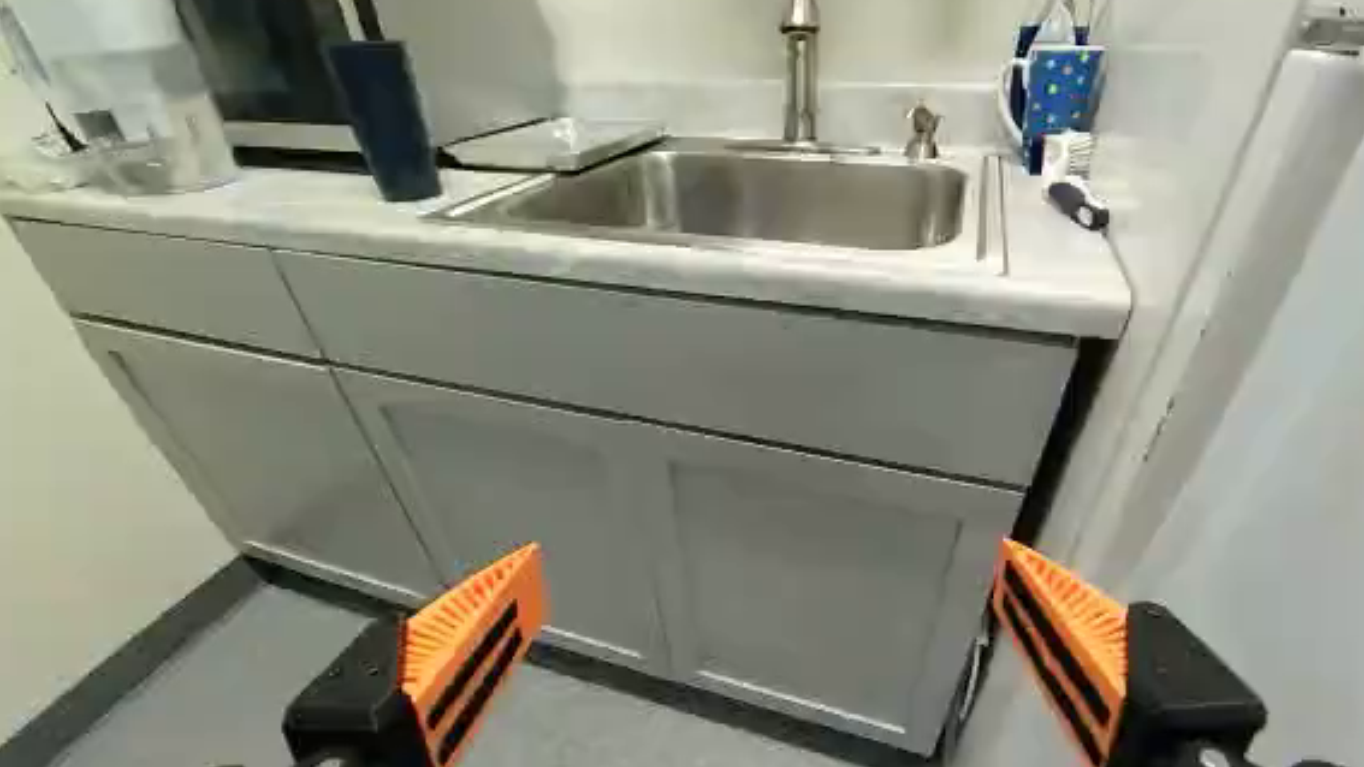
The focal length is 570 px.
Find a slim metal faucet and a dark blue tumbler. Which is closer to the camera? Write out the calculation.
Slim metal faucet: at (799, 46), depth ≈ 88.2 cm
Dark blue tumbler: at (388, 119), depth ≈ 64.8 cm
Compare the depths: 64.8 < 88.2
Closer to the camera: dark blue tumbler
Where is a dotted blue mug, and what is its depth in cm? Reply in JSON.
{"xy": [1062, 92], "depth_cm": 74.4}
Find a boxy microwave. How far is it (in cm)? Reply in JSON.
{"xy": [443, 8], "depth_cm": 79.9}
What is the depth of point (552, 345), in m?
0.647
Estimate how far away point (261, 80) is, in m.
0.802
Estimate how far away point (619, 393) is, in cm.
66.1
